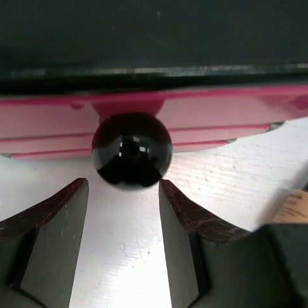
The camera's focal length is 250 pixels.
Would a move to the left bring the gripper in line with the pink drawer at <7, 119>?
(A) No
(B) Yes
B
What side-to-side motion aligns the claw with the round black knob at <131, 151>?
right: 0.006 m
